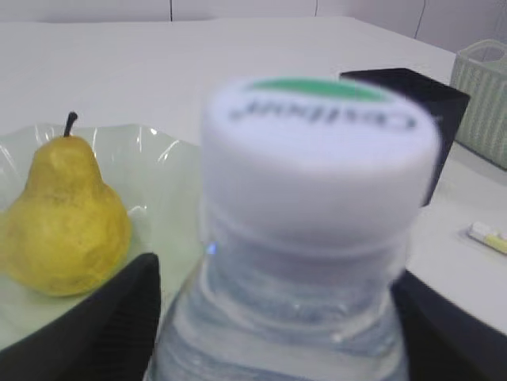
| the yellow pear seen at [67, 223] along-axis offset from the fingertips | 88 millimetres |
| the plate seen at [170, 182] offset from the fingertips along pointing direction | 179 millimetres |
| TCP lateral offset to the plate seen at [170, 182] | left 68 millimetres |
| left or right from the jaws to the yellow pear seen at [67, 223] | left |
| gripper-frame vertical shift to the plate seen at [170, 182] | down 39 millimetres |
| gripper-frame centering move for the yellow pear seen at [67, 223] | left 103 millimetres, then down 26 millimetres |
